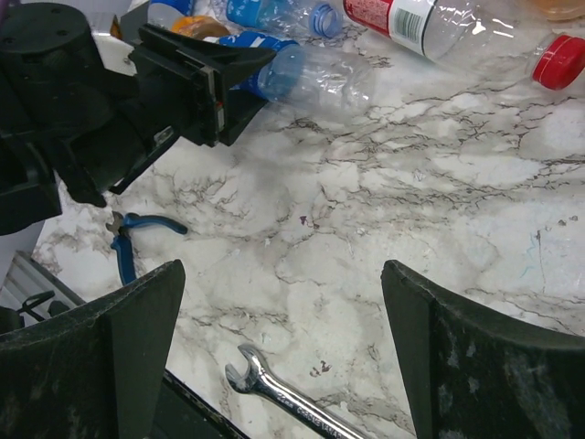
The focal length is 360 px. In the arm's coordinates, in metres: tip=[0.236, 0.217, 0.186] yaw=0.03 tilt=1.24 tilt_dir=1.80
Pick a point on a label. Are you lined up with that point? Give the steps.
Label: at (398, 18)
Where the gripper would land if it went straight down: (398, 302)
Error right in the picture ≈ 0.042 m
Error up in the picture ≈ 0.217 m
Picture right, in the arm's axes = (cos(yaw), sin(yaw)) = (cos(0.03), sin(0.03)) = (1.000, 0.030)
Picture up, in the arm's axes = (-sin(yaw), cos(yaw)) = (-0.030, 1.000)
Move = error right * picture right + error up * picture up = 0.042 * (1.000, 0.030) + 0.217 * (-0.030, 1.000) = (0.035, 0.218) m
New position = tip + move = (0.236, 0.217) + (0.035, 0.218) = (0.271, 0.435) m
Distance to move = sqrt(0.035^2 + 0.218^2) = 0.221 m
Lined up (within 0.02 m)? 0.221 >= 0.02, so no
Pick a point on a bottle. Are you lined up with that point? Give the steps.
Bottle: at (490, 38)
Where the gripper would land if it went straight down: (398, 302)
Error right in the picture ≈ 0.103 m
Error up in the picture ≈ 0.210 m
Picture right, in the arm's axes = (cos(yaw), sin(yaw)) = (cos(0.03), sin(0.03)) = (1.000, 0.030)
Picture up, in the arm's axes = (-sin(yaw), cos(yaw)) = (-0.030, 1.000)
Move = error right * picture right + error up * picture up = 0.103 * (1.000, 0.030) + 0.210 * (-0.030, 1.000) = (0.097, 0.213) m
New position = tip + move = (0.236, 0.217) + (0.097, 0.213) = (0.333, 0.430) m
Distance to move = sqrt(0.097^2 + 0.213^2) = 0.234 m
Lined up (within 0.02 m)? 0.234 >= 0.02, so no
